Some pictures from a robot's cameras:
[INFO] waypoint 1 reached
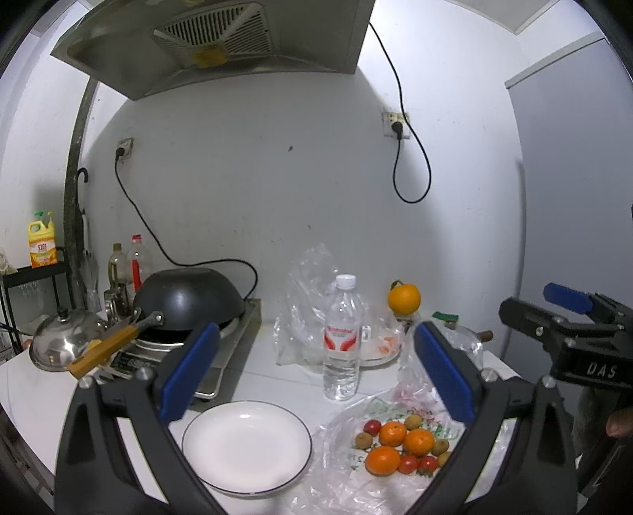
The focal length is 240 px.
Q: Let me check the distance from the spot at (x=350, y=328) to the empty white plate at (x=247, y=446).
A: 24.1 cm.
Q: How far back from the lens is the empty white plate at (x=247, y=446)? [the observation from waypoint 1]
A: 25.5 cm.
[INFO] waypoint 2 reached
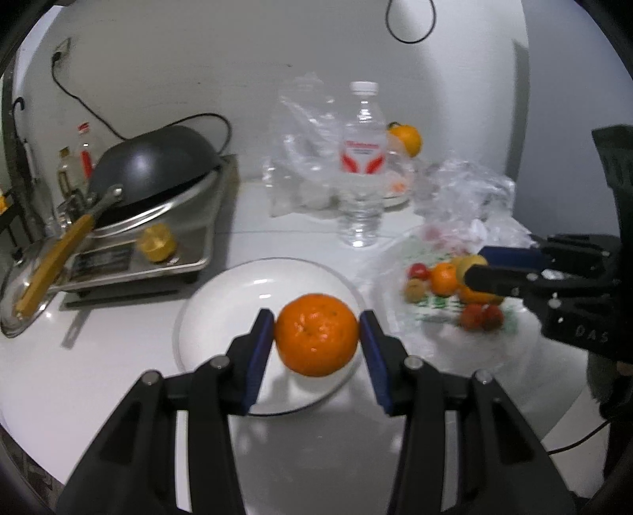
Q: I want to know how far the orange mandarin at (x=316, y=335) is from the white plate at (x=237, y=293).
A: 17.3 cm.
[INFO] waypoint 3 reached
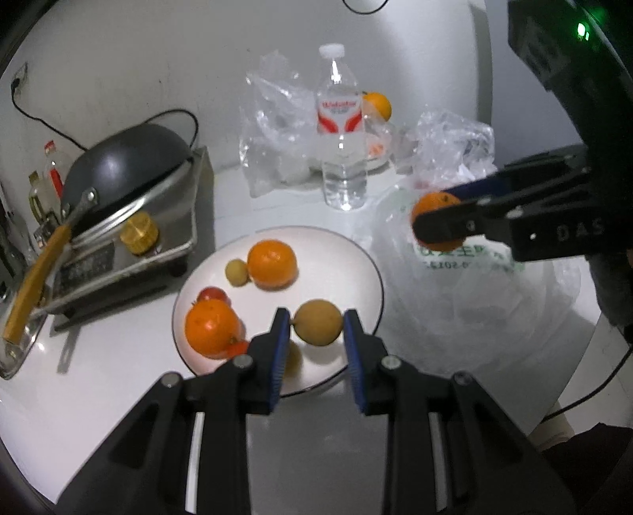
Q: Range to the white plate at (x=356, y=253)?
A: 21.5 cm.
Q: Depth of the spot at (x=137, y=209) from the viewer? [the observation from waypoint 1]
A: 69.3 cm.
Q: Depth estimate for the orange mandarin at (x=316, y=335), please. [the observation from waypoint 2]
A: 10.6 cm.
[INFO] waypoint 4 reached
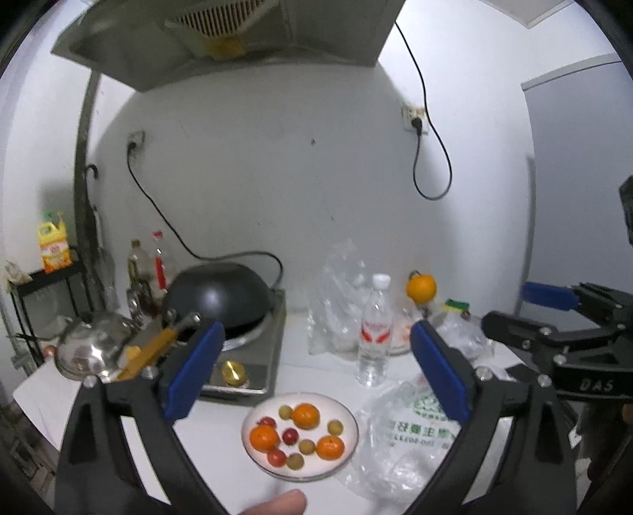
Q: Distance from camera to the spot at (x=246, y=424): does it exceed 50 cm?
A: No.
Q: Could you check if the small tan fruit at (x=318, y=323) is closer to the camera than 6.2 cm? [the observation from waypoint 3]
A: No.
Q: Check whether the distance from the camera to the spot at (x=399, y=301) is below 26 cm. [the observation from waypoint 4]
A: No.
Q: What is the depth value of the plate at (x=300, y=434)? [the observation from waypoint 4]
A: 30.9 cm.
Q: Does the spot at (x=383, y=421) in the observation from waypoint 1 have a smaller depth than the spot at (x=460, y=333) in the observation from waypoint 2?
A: No.
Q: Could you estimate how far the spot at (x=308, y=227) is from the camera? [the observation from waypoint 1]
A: 70.6 cm.
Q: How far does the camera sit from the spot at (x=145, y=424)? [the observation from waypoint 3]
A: 4.5 cm.
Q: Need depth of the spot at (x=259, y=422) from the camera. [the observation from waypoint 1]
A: 30.3 cm.
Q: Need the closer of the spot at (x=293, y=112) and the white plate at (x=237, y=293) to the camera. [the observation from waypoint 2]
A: The white plate at (x=237, y=293).
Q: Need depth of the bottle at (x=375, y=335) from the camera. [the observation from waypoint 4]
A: 40.6 cm.
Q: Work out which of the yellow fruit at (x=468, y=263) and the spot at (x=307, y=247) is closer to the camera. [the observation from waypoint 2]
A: The yellow fruit at (x=468, y=263).
